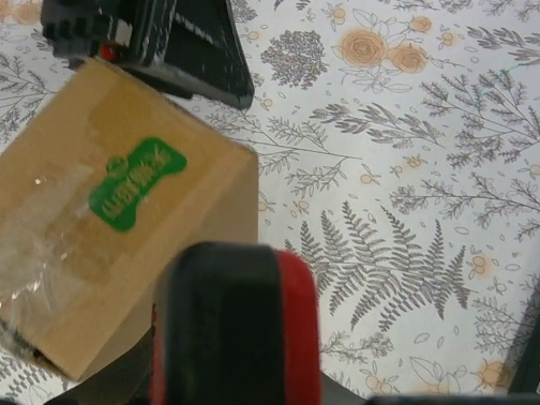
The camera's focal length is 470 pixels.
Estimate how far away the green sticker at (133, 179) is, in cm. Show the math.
Actual size ≈ 4.1 cm
Edge pixels: (99, 217), (165, 144)
Apparent size = √((165 - 99)² + (217 - 144)²) = 98 px
Depth = focal length · actual size / apparent size = 470 · 4.1 / 98 = 19.7 cm
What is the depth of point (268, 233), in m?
0.37
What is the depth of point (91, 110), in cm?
20.2
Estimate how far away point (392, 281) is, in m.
0.35
